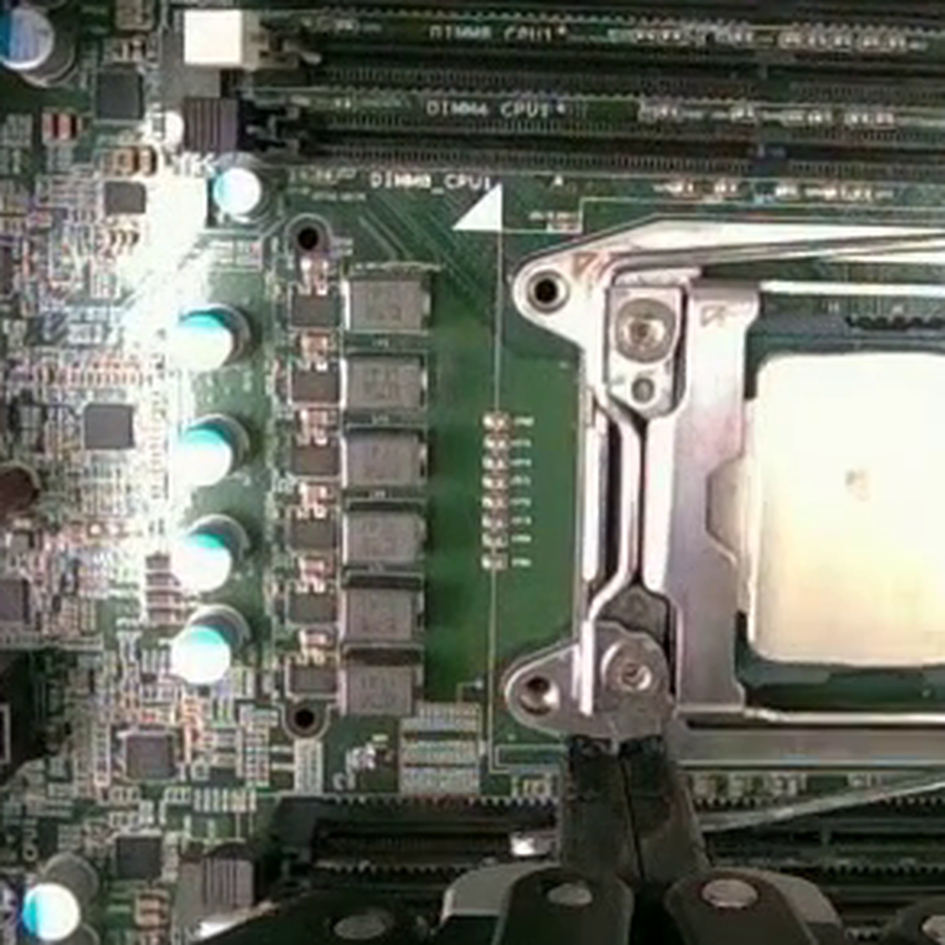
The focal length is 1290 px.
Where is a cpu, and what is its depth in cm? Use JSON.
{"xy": [891, 509], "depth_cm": 17.2}
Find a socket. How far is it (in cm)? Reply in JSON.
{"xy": [642, 545], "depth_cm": 17.5}
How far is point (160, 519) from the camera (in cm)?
17.7
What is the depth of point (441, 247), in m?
0.175
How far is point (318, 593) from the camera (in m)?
0.178
